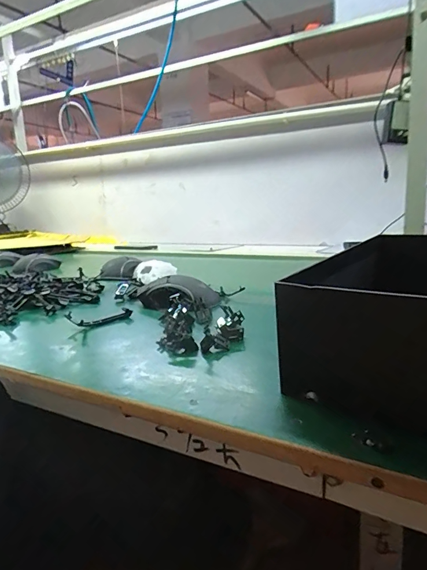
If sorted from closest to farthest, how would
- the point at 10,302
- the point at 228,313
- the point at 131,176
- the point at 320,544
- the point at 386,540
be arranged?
the point at 228,313, the point at 386,540, the point at 10,302, the point at 320,544, the point at 131,176

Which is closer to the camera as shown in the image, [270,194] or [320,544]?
[320,544]

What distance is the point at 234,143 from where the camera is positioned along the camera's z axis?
1.349 m

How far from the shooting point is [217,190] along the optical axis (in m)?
1.369

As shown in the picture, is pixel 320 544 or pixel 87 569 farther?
pixel 320 544

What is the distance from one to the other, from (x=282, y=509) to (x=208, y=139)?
3.889ft

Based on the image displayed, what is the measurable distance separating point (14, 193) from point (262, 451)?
1.699 metres

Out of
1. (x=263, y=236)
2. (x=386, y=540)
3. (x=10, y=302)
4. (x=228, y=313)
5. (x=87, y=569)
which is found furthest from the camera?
(x=263, y=236)

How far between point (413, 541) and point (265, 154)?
1.083 meters

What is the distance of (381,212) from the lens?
914 millimetres

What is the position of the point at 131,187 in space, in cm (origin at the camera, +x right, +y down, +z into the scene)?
(-30.7, -36.3, 145.2)

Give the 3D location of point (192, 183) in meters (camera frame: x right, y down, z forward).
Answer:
(-0.074, -0.363, 1.401)

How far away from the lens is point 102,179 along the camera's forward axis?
150.6 cm

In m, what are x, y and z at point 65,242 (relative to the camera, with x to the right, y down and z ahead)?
(-0.514, -0.148, 1.354)

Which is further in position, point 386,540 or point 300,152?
point 300,152

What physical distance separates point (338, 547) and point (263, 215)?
0.940m

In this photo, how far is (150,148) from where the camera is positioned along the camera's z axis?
1456 mm

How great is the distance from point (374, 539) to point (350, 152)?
0.846 metres

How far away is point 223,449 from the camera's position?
299 millimetres

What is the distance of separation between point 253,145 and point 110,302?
927 mm

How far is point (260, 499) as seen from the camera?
1.026 m

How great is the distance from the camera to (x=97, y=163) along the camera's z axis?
155.1 centimetres

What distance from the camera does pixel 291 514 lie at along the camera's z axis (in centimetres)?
98.9
